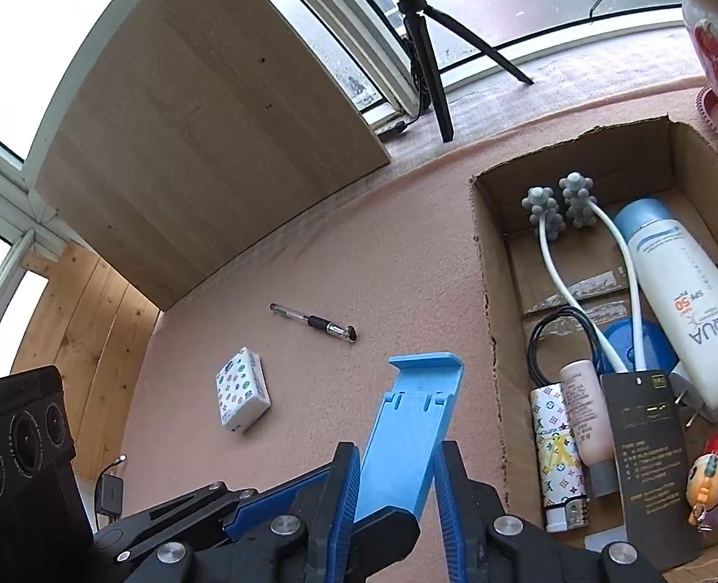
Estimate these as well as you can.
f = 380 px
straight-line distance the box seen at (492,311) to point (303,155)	36.8 centimeters.
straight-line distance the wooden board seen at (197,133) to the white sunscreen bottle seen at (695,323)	55.2 centimeters.
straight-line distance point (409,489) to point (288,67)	45.0 centimeters.
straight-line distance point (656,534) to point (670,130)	24.7 centimeters.
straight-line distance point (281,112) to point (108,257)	45.9 centimeters.
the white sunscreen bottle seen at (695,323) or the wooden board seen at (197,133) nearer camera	The white sunscreen bottle.
